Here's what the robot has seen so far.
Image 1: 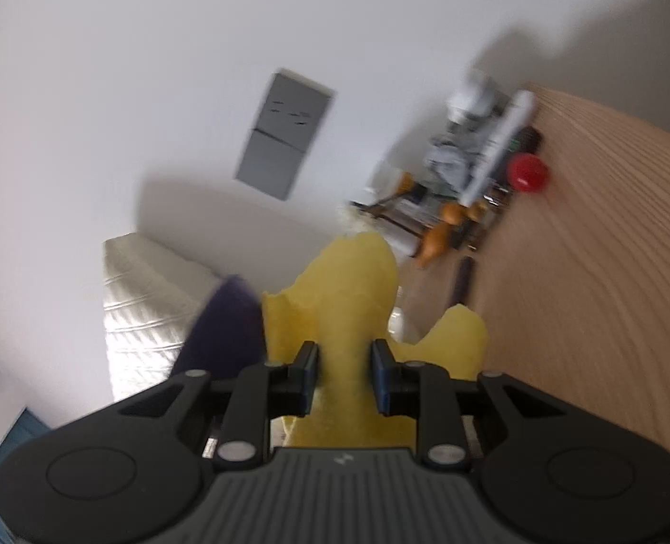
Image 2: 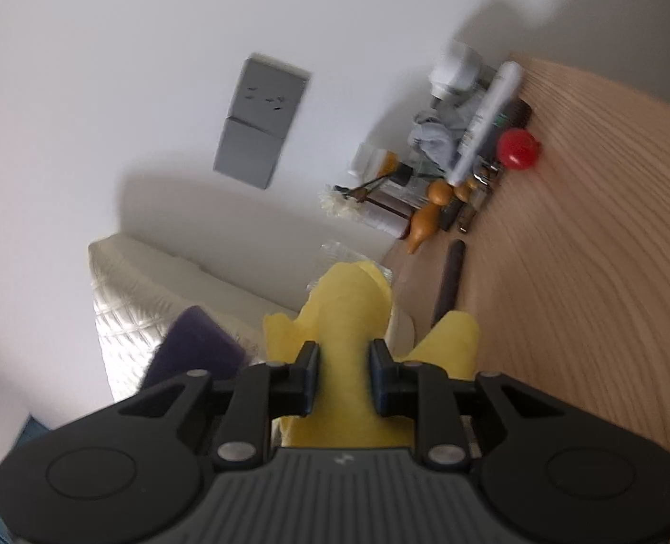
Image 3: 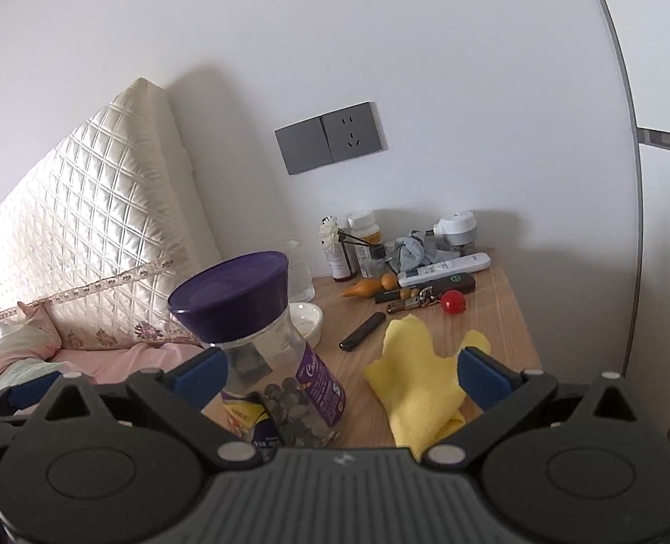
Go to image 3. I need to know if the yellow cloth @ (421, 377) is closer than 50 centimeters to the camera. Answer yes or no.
Yes.
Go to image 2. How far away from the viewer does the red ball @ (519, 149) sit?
21.9 centimeters.
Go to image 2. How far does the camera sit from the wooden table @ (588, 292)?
14.0 centimeters.
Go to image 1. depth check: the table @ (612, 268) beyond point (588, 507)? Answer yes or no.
Yes.
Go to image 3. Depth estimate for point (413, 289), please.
48.6 centimeters.
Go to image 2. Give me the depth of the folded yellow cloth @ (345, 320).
14.3 centimeters.
